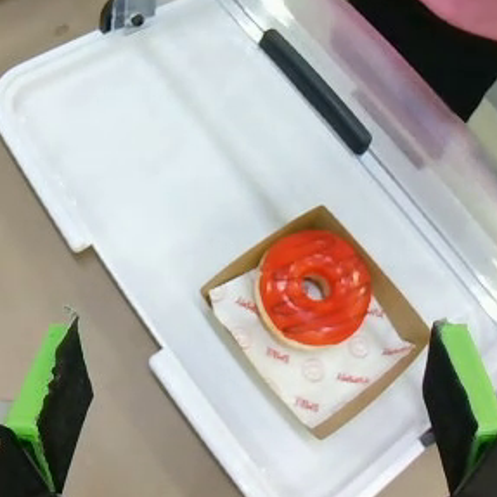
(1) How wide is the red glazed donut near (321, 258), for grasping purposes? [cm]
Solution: 8.7 centimetres
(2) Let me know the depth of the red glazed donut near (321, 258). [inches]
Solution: 18.8 inches
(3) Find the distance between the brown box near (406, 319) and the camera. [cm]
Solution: 48.4 centimetres
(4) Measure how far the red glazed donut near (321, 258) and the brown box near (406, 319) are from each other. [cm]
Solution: 8.8 centimetres
